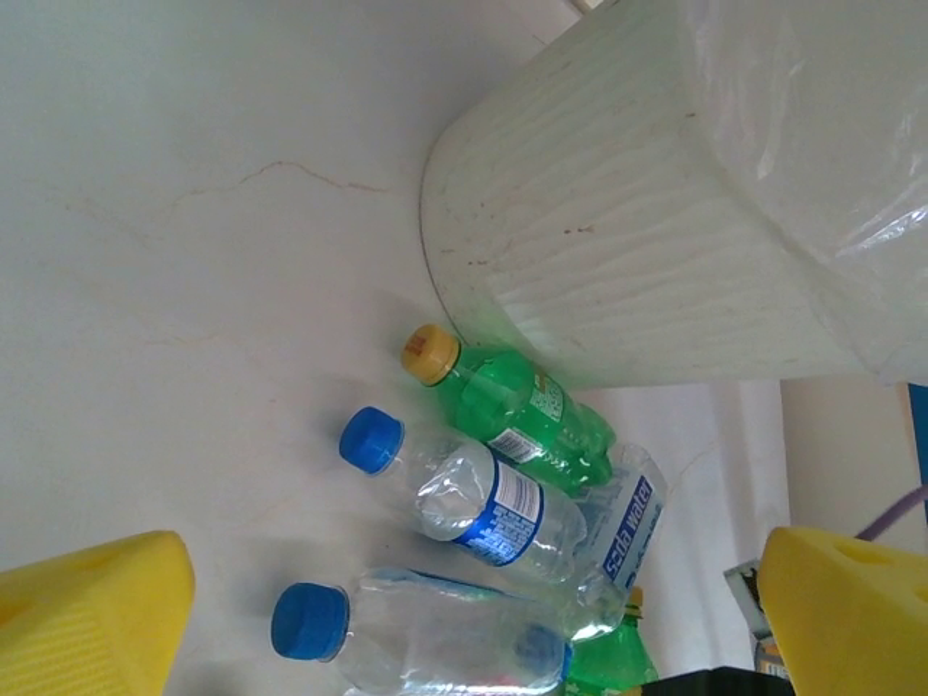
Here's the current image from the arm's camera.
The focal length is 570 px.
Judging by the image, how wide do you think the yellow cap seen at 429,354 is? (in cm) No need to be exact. Roughly 3 centimetres
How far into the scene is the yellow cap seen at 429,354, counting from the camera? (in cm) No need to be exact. Roughly 30 centimetres
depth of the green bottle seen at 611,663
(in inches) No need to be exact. Roughly 14 inches
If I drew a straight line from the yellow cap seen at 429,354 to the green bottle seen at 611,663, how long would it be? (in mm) Roughly 237 millimetres
